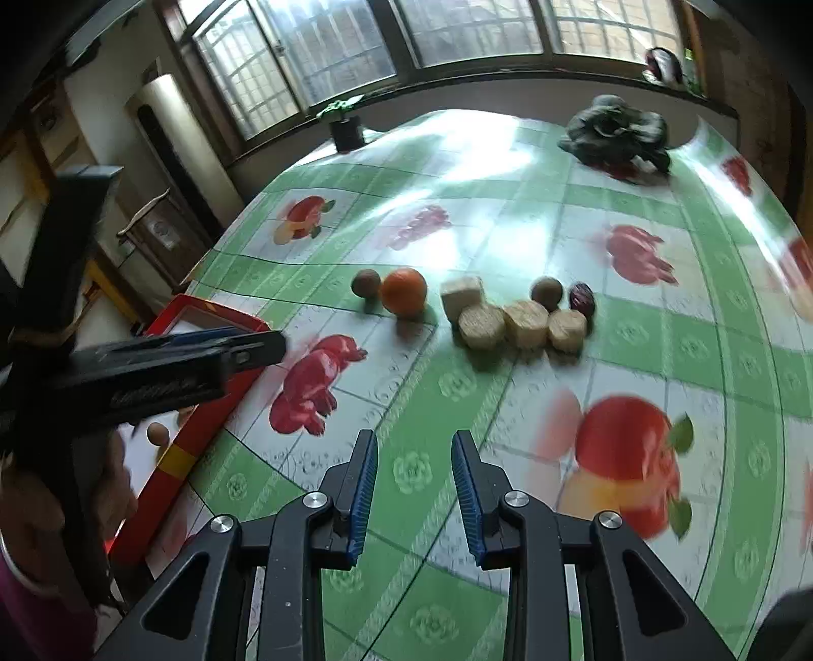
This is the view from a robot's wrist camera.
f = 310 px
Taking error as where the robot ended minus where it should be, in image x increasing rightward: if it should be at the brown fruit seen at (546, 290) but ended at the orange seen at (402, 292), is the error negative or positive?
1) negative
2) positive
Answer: 1
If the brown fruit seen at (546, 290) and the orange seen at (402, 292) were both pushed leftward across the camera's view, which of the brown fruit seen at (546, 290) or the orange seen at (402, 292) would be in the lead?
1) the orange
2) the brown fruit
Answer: 1
